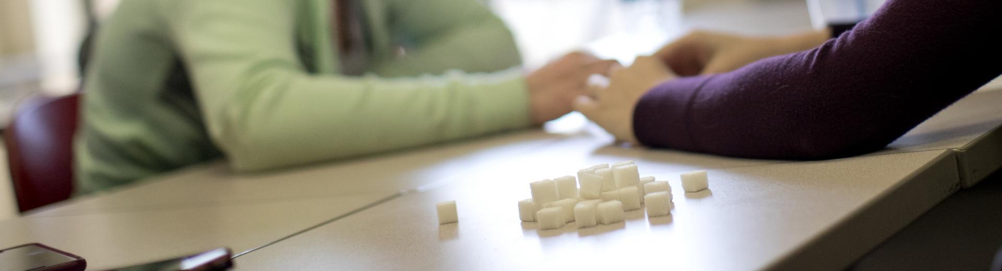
Can you tell how far the pile of sugar cube is from the camera in centimeters? Digits only.
81
Depth estimate for the spot at 883,213, please. Answer in centimeters. Digits only.
73
In this picture, how far from the camera is the spot at 848,56 in centimeters? Digits only.
86
Is the spot at 744,118 more than 200 centimetres from where the picture was taken?
Nope
